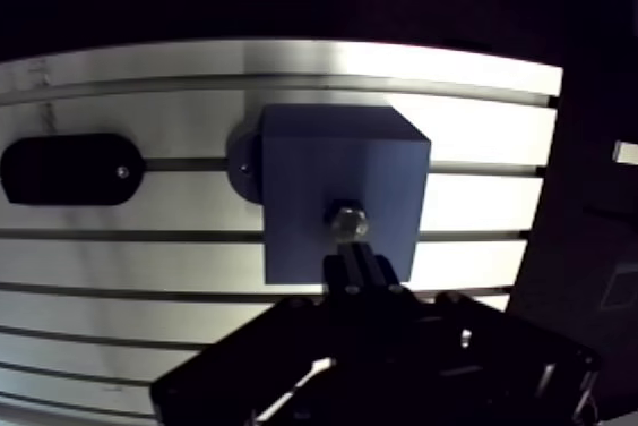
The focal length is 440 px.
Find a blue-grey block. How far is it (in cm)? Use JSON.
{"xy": [344, 151], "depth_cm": 18.2}
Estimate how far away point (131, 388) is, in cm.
35.2
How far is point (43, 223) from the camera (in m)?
0.28
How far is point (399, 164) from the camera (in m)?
0.18
